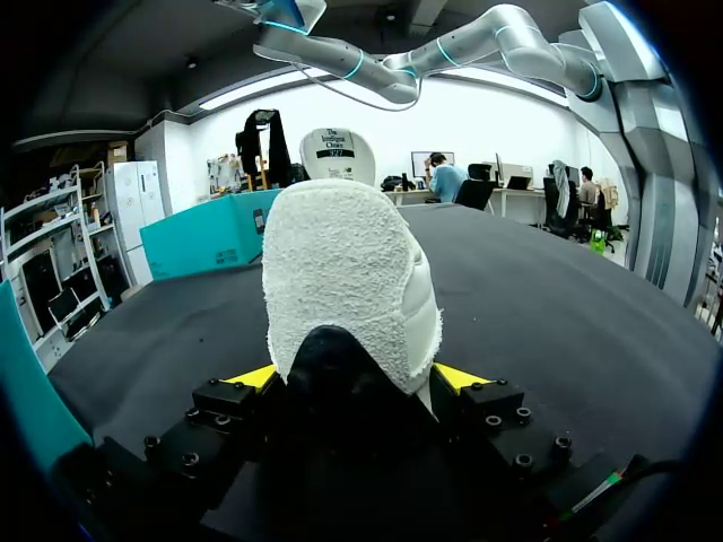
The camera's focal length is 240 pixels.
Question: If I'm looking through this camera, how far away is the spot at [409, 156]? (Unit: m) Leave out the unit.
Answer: 2.85

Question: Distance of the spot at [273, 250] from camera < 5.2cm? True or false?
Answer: false

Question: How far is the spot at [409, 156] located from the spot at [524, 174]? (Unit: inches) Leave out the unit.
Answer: 75

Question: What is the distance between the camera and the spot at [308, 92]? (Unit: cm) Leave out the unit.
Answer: 252

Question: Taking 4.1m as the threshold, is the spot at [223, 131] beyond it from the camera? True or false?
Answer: false

